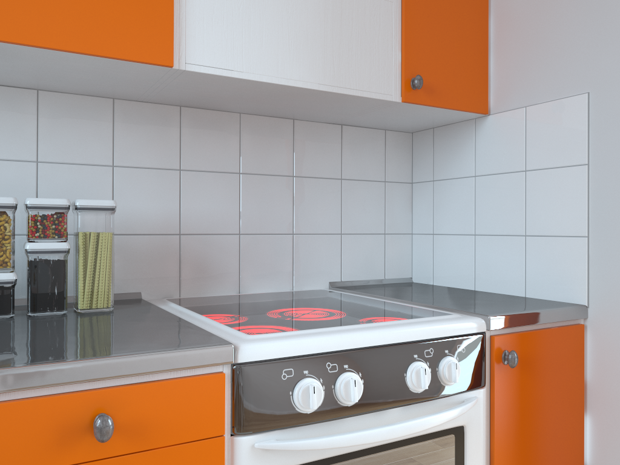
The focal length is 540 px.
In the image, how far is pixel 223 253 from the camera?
1615mm

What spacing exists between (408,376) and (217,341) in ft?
1.32

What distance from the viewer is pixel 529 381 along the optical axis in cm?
127

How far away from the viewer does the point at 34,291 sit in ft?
3.87

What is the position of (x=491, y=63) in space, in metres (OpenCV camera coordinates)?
(0.61, -0.51, 1.66)

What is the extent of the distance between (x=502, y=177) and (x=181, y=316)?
1030 millimetres

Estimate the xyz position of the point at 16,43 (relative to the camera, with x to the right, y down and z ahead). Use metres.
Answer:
(-0.53, -0.35, 1.03)

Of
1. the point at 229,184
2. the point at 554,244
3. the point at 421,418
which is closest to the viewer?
the point at 421,418

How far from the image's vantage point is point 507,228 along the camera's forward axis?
1601mm

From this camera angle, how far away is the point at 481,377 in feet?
3.91

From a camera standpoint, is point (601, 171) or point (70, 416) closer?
point (70, 416)

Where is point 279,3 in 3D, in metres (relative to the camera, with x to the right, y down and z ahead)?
(-0.04, -0.55, 1.32)

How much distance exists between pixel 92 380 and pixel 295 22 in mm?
965

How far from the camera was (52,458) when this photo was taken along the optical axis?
77cm

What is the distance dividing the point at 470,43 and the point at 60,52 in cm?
115

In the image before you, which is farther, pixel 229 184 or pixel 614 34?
pixel 229 184

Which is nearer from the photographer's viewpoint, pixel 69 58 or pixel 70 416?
pixel 70 416

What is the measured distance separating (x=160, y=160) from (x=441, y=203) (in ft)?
3.10

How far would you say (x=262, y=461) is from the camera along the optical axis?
3.06ft

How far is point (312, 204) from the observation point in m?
1.77

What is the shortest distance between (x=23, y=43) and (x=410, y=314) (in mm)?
983

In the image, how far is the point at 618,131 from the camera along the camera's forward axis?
4.33 ft

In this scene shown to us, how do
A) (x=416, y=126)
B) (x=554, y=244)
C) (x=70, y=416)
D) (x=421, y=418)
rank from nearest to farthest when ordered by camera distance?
(x=70, y=416), (x=421, y=418), (x=554, y=244), (x=416, y=126)
